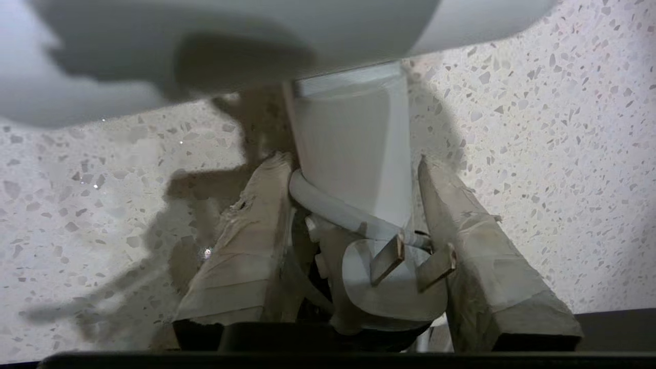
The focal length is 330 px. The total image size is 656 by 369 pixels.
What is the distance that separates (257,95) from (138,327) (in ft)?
0.382

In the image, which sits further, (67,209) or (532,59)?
(532,59)

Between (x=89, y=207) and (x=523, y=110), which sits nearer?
(x=89, y=207)

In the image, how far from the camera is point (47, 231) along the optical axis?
122mm

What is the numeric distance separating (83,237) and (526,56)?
200 mm

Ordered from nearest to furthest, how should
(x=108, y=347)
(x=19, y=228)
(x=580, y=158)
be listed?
(x=19, y=228) < (x=108, y=347) < (x=580, y=158)

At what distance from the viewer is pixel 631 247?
216 millimetres

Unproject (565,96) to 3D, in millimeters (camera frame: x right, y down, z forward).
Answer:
(115, -43, 159)

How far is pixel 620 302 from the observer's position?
0.777ft

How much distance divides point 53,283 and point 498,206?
0.207 meters

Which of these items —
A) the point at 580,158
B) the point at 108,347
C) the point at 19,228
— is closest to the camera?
the point at 19,228

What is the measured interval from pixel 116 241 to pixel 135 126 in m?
0.047

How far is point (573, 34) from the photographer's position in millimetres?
148

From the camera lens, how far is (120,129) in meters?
0.117

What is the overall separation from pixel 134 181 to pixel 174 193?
0.015 meters

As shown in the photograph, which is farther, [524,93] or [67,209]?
[524,93]

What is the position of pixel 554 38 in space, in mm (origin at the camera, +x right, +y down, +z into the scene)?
(101, -66, 146)

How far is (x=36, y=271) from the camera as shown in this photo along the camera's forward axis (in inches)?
4.98

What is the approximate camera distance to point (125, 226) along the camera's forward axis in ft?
0.424

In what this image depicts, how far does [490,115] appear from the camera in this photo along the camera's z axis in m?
0.153

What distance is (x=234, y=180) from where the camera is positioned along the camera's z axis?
136 mm

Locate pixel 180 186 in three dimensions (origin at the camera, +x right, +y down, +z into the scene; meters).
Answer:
(-0.059, 0.000, 0.130)

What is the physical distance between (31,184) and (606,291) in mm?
326
